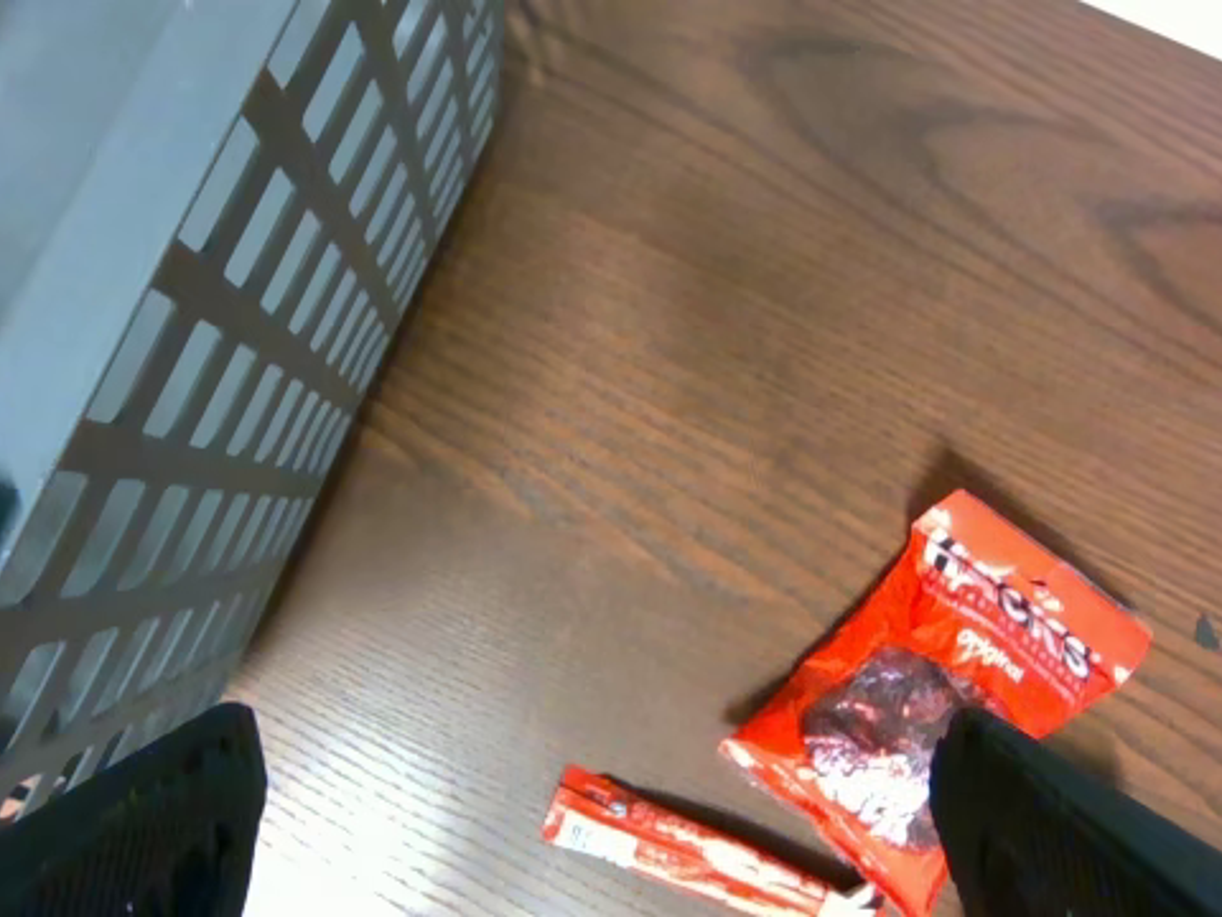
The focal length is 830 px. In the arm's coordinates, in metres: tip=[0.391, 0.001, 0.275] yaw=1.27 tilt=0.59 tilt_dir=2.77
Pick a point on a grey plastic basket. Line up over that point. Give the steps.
Grey plastic basket: at (108, 289)
Spot straight below the gripper: (558, 617)
Error right in the image: about -0.070 m
Error up in the image: about 0.060 m
Image right, in the arm's axes = (cos(yaw), sin(yaw)) = (cos(1.27), sin(1.27)) = (0.296, 0.955)
Image up, in the arm's axes = (-sin(yaw), cos(yaw)) = (-0.955, 0.296)
Move = error right * image right + error up * image up = -0.070 * (0.296, 0.955) + 0.060 * (-0.955, 0.296) = (-0.078, -0.049) m
New position = tip + move = (0.391, 0.001) + (-0.078, -0.049) = (0.313, -0.048) m
Distance to move = sqrt((-0.078)^2 + (-0.049)^2) = 0.092 m
Lined up already (within 0.02 m)? 0.092 >= 0.02, so no
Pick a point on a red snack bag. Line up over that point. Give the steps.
Red snack bag: at (983, 627)
Spot straight below the gripper: (558, 617)
Error right in the image: about 0.178 m
Error up in the image: about -0.001 m
Image right, in the arm's axes = (cos(yaw), sin(yaw)) = (cos(1.27), sin(1.27)) = (0.296, 0.955)
Image up, in the arm's axes = (-sin(yaw), cos(yaw)) = (-0.955, 0.296)
Move = error right * image right + error up * image up = 0.178 * (0.296, 0.955) + (-0.001) * (-0.955, 0.296) = (0.054, 0.170) m
New position = tip + move = (0.391, 0.001) + (0.054, 0.170) = (0.445, 0.171) m
Distance to move = sqrt(0.054^2 + 0.170^2) = 0.178 m
Lined up already (within 0.02 m)? 0.178 >= 0.02, so no
